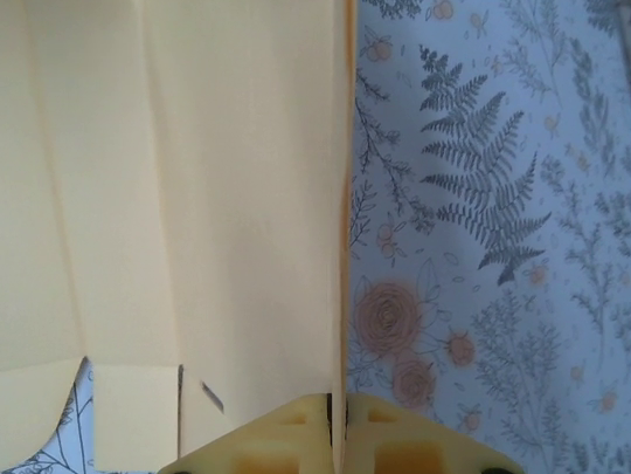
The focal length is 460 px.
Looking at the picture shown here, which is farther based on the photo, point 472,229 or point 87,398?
point 472,229

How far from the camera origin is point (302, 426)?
76mm

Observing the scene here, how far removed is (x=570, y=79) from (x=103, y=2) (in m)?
0.310

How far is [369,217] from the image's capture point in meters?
0.254

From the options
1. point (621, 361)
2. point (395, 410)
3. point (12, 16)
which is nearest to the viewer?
point (395, 410)

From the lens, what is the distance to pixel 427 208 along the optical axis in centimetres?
27.0

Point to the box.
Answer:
(188, 176)

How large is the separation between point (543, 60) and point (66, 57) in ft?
0.983

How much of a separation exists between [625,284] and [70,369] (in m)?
0.375

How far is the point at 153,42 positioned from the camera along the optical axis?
0.183 m

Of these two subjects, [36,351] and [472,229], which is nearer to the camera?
[36,351]

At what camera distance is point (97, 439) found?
0.194 meters

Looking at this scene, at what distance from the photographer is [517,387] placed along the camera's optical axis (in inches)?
11.45

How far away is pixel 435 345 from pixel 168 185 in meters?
0.175

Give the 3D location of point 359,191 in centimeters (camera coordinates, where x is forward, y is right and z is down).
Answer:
(25.1, 2.4, -2.5)

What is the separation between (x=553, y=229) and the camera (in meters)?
0.313

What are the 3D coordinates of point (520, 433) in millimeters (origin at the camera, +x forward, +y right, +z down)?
(290, 134, 129)

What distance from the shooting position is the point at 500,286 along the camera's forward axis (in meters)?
0.290
